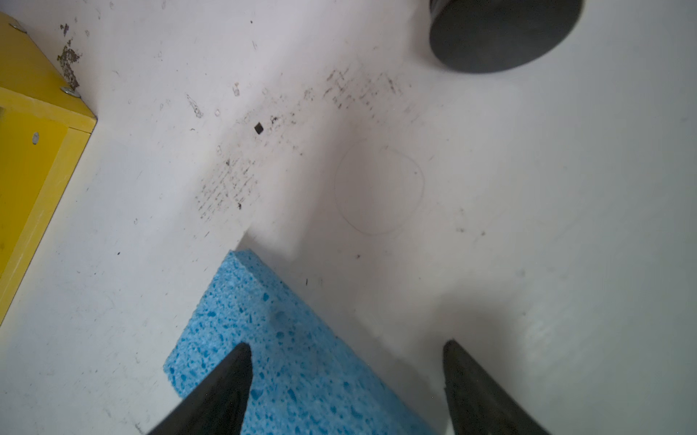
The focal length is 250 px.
**Required end-effector translation to the shelved blue sponge in centimeters? Tell me briefly.**
Approximately 1.1cm left, 2.0cm down and 0.2cm back.

